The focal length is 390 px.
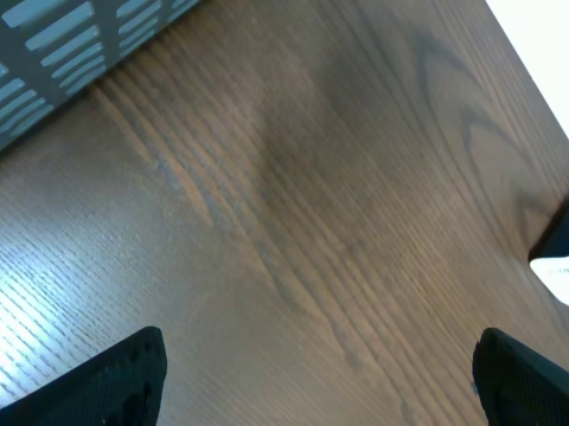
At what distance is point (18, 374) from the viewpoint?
26.7 centimetres

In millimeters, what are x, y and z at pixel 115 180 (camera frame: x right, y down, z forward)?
(-118, -23, 281)

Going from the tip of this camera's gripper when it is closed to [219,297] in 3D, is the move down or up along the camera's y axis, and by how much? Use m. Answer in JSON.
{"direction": "down", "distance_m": 0.032}

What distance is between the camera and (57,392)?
0.221ft

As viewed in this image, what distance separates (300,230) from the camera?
32.1 centimetres

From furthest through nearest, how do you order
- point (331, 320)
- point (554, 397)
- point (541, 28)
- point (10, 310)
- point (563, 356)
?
point (563, 356) > point (541, 28) > point (331, 320) > point (10, 310) > point (554, 397)

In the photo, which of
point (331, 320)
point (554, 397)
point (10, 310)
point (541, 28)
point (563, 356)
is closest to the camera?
point (554, 397)

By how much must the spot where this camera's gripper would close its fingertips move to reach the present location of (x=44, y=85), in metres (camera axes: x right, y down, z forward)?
(-0.116, -0.092, 0.088)

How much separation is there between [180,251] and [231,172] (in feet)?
0.23

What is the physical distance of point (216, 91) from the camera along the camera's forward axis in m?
0.30

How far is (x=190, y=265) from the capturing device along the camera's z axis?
0.973ft

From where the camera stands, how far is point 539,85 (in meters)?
0.40

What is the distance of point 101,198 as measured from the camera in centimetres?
27.9

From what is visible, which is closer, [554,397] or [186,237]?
[554,397]

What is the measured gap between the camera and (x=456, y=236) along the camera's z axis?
1.204 feet

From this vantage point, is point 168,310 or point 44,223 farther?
point 168,310

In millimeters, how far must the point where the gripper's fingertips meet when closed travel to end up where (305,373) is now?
251

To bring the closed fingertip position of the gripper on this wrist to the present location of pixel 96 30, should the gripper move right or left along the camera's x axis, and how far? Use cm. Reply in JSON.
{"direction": "left", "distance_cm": 8.6}

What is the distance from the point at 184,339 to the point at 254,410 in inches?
3.29

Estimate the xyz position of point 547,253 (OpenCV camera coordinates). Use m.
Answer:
(0.273, 0.043, 0.376)

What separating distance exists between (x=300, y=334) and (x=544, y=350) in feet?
0.96

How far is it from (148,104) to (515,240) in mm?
373

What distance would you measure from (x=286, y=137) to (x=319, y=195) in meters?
0.06

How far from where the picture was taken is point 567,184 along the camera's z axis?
1.346ft

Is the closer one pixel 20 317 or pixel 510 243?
pixel 20 317

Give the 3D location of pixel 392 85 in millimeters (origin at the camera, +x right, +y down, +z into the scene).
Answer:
(99, -116, 344)

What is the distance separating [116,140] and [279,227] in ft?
0.44
